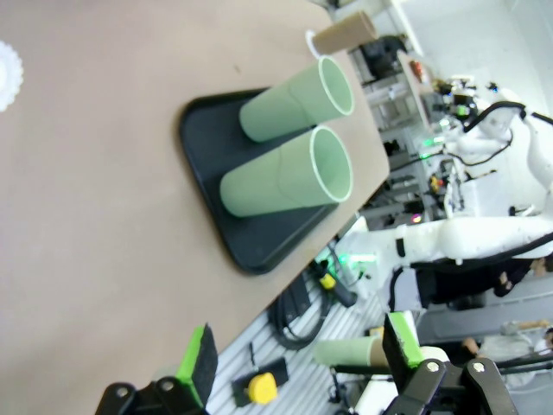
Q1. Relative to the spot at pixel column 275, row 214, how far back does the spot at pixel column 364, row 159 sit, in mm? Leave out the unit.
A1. 325

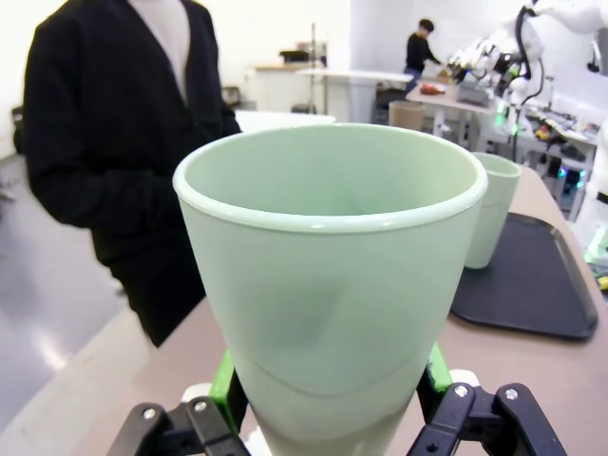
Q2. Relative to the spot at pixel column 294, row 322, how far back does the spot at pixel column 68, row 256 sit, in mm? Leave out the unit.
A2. 1870

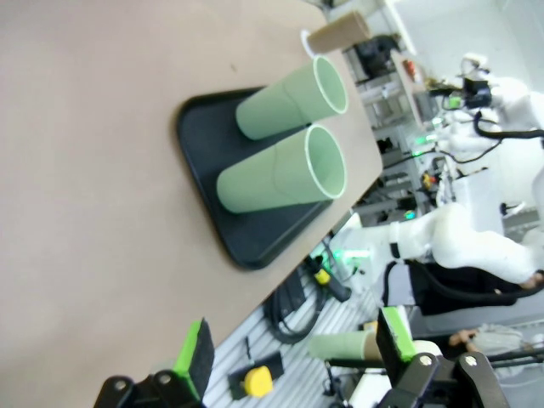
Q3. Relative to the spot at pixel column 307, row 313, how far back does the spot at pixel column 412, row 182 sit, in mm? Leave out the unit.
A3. 1377

